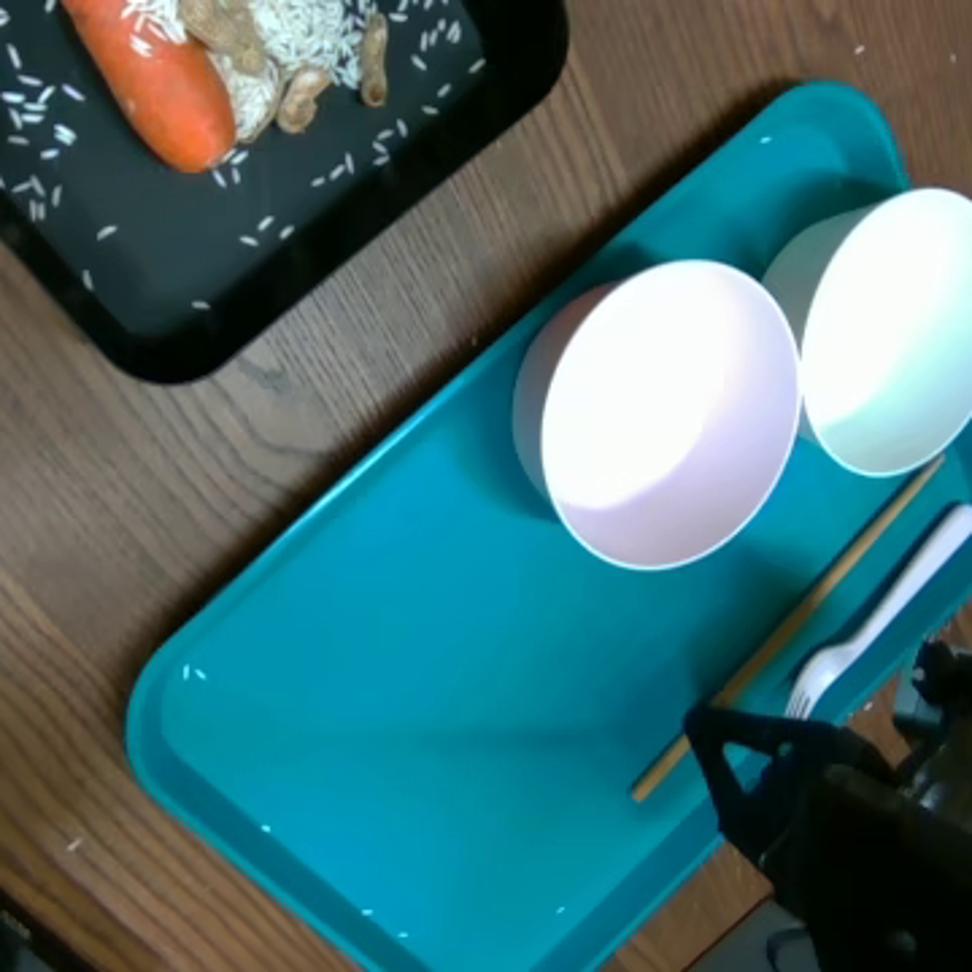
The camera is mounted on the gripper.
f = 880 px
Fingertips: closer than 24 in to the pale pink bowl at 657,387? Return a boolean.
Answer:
true
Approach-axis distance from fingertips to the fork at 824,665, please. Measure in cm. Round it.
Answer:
31 cm
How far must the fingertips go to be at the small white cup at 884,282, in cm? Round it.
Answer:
39 cm
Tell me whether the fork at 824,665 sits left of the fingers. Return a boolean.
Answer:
false
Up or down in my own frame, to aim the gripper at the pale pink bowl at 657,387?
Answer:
down
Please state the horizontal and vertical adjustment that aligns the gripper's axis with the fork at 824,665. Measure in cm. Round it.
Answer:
24 cm right and 22 cm down
